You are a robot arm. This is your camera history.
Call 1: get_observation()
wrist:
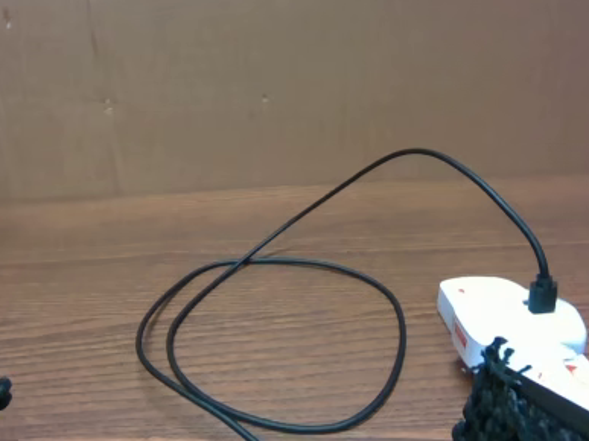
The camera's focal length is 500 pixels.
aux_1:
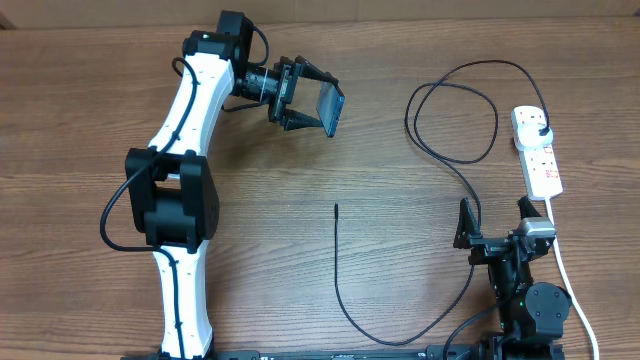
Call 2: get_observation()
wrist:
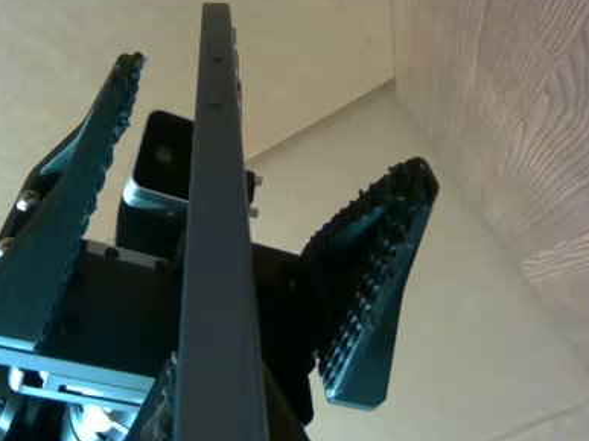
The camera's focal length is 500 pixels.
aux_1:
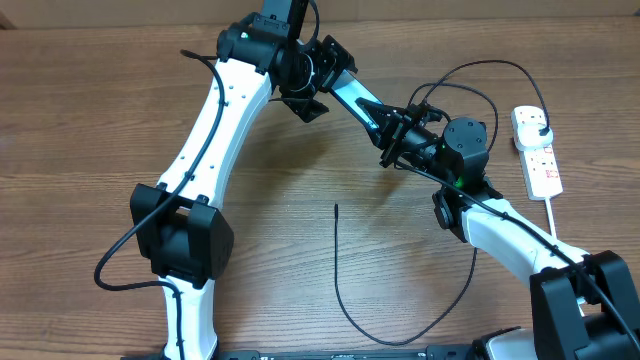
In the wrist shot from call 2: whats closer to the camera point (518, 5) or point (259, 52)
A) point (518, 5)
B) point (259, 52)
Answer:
A)
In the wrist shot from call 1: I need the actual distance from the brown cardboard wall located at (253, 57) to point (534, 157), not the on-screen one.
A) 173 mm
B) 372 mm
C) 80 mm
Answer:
B)
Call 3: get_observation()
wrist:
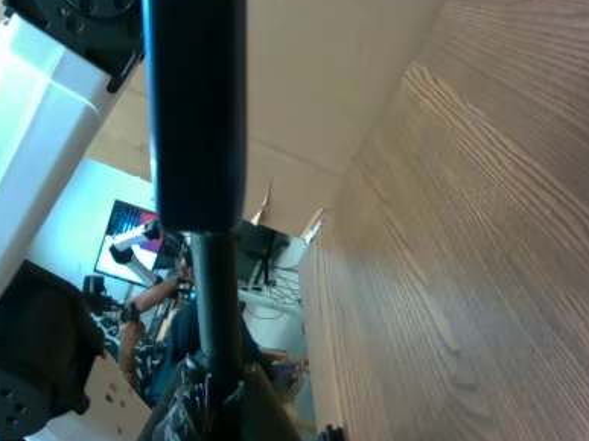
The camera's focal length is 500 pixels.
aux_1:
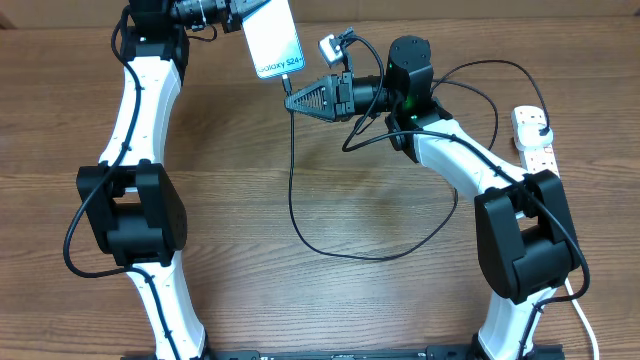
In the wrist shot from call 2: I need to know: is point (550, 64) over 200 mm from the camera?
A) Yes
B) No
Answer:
A)
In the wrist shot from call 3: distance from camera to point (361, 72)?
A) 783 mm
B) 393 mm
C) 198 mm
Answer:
A)
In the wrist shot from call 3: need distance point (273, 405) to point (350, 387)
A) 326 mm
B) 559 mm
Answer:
B)
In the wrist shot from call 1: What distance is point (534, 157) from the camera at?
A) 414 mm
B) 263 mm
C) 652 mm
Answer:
C)
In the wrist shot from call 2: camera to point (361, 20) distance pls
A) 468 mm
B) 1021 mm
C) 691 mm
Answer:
C)
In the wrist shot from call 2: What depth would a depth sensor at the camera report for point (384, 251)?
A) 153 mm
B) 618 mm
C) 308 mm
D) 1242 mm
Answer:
A)
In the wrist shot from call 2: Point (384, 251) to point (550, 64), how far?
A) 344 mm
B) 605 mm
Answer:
A)
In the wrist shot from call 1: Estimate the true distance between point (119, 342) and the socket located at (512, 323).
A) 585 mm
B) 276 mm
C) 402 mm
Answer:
B)
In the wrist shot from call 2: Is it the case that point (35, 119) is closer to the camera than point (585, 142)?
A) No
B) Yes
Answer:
A)
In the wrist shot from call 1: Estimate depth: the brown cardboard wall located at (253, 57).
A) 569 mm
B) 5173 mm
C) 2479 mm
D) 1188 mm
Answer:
A)
